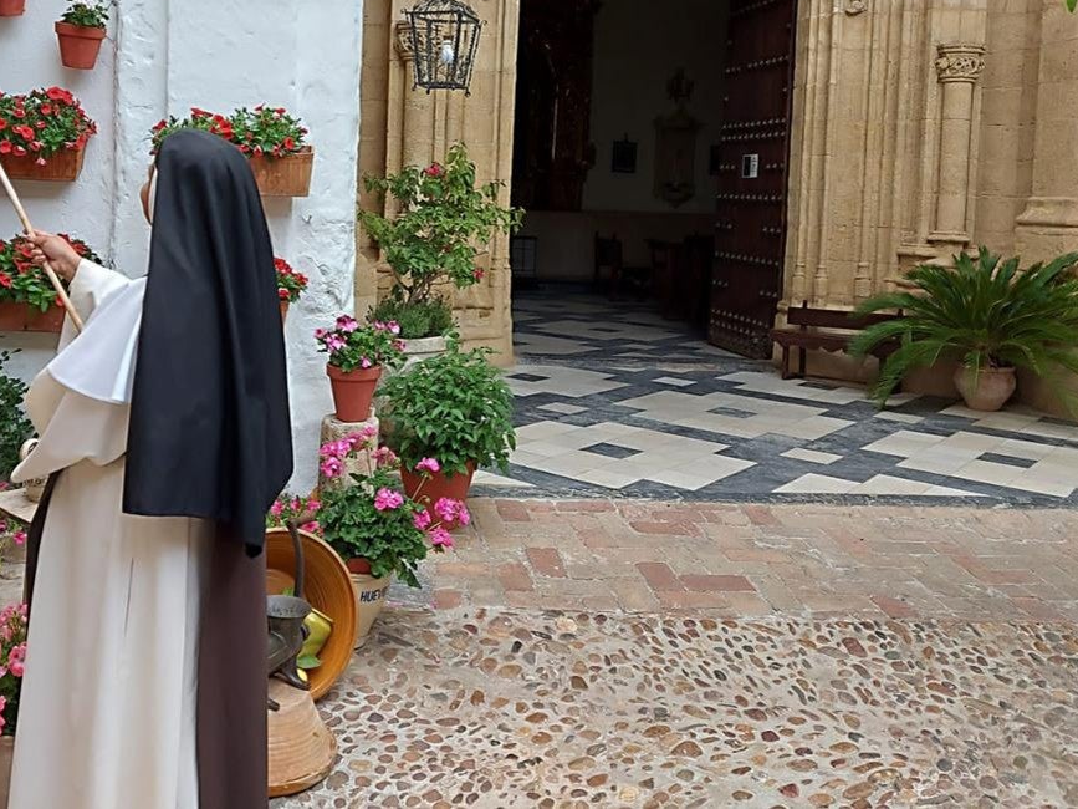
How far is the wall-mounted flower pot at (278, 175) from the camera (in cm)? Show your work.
Edges: (249, 162), (313, 162)
True size ≈ 24.3 cm
Size in the image = 313 − 249 = 64 px
Focal length ≈ 1210 px
Depth = focal length × true size ÷ size in the image = 1210 × 24.3 ÷ 64 = 459.4 cm
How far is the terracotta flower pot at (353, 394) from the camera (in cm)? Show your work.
Edges: (353, 369), (353, 423)
True size ≈ 21.3 cm
Size in the image = 423 − 369 = 54 px
Depth = focal length × true size ÷ size in the image = 1210 × 21.3 ÷ 54 = 477.3 cm
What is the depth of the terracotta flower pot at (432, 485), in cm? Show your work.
Edges: (400, 476), (475, 472)
True size ≈ 30.6 cm
Size in the image = √((475 − 400)² + (476 − 472)²) = 75 px
Depth = focal length × true size ÷ size in the image = 1210 × 30.6 ÷ 75 = 493.7 cm
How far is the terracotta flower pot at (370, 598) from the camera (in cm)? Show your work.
Edges: (356, 559), (365, 642)
True size ≈ 25.8 cm
Size in the image = √((365 − 356)² + (642 − 559)²) = 83 px
Depth = focal length × true size ÷ size in the image = 1210 × 25.8 ÷ 83 = 376.1 cm
